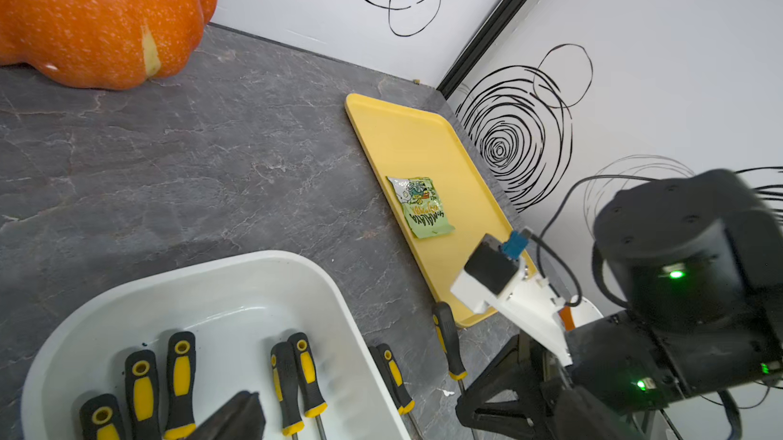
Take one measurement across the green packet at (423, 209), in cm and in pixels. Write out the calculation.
Real size ≈ 9.1 cm
Edge pixels: (408, 178), (435, 235)
Size in the image = √((435 - 408)² + (235 - 178)²) = 63 px
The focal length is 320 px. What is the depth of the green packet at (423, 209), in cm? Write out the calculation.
Distance from the camera = focal length × real size / size in the image = 320 × 9.1 / 63 = 46.2 cm
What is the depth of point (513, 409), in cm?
25.7
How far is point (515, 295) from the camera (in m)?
0.224
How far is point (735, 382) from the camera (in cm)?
17.3
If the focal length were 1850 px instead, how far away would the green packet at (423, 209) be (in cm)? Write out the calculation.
Distance from the camera = focal length × real size / size in the image = 1850 × 9.1 / 63 = 267.2 cm
